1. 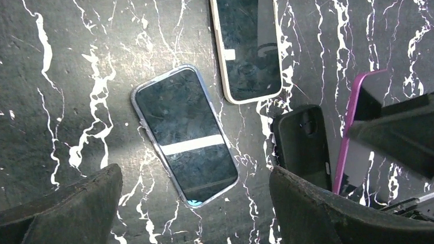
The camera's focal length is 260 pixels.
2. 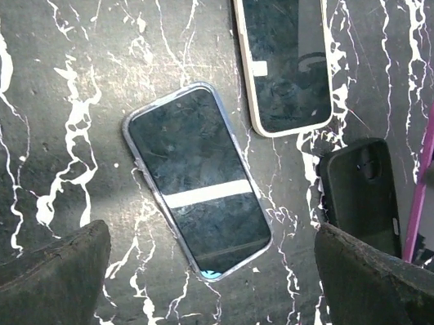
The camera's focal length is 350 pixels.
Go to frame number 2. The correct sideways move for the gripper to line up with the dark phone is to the right.
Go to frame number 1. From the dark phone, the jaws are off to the left as seen in the photo.
